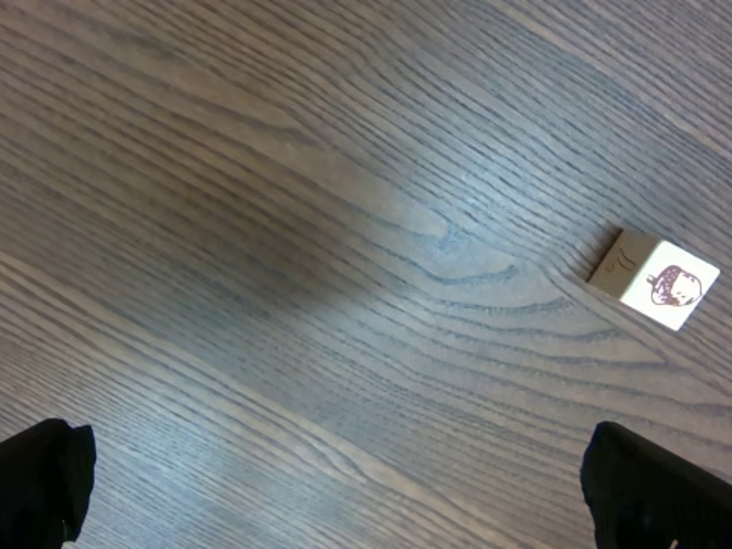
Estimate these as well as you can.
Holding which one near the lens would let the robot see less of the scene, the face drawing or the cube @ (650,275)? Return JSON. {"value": "the cube"}
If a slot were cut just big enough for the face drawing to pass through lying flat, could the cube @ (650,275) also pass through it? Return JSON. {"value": "no"}
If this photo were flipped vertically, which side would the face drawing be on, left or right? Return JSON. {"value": "right"}
